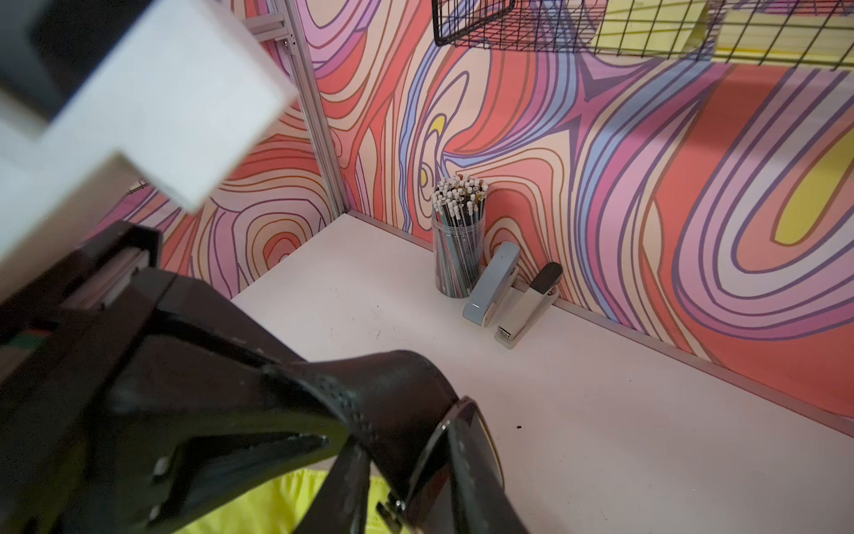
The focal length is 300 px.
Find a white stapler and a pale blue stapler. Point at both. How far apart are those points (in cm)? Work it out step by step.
White stapler: at (531, 305), depth ~ 47.4 cm
Pale blue stapler: at (492, 282), depth ~ 49.6 cm
Gap in the image plane ~ 6.5 cm
Depth gap = 49.6 - 47.4 = 2.2 cm
Straight-line distance = sqrt(gap in the image plane**2 + depth gap**2) = sqrt(6.5**2 + 2.2**2) = 6.9 cm
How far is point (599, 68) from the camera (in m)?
0.347
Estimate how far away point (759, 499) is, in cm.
32.5
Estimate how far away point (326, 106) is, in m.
0.652
